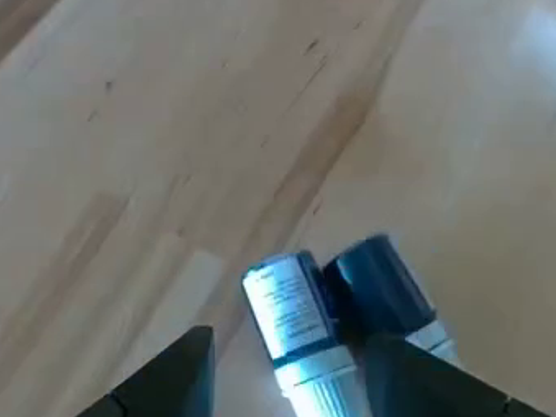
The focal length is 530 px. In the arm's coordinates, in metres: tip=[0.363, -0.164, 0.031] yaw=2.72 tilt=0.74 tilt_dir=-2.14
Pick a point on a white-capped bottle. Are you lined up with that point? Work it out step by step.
White-capped bottle: pixel (300, 342)
Where the gripper would land if lowered straight down: (288, 369)
Error right in the image ≈ 0.003 m
Error up in the image ≈ 0.006 m
Image right, in the arm's axes = (cos(yaw), sin(yaw)) = (cos(2.72), sin(2.72)) = (-0.912, 0.409)
Image up, in the arm's axes = (-sin(yaw), cos(yaw)) = (-0.409, -0.912)
Move = error right * image right + error up * image up = 0.003 * (-0.912, 0.409) + 0.006 * (-0.409, -0.912) = (-0.005, -0.004) m
Target = tip + move = (0.363, -0.164) + (-0.005, -0.004) = (0.358, -0.168) m
Length of the move = sqrt((-0.005)^2 + (-0.004)^2) = 0.006 m
Lined up (within 0.02 m)? 0.006 < 0.02, so yes
